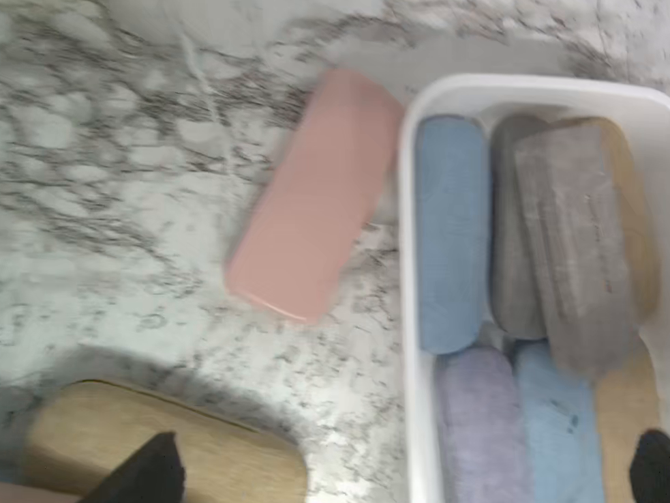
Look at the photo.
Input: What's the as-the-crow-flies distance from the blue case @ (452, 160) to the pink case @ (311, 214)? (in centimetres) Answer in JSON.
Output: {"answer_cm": 10.2}
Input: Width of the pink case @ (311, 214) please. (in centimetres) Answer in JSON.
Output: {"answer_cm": 6.7}
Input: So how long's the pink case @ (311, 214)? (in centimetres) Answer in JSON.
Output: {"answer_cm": 15.6}
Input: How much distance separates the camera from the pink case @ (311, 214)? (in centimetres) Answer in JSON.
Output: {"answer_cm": 29.8}
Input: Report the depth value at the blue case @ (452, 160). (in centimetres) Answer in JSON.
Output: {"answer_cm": 31.5}
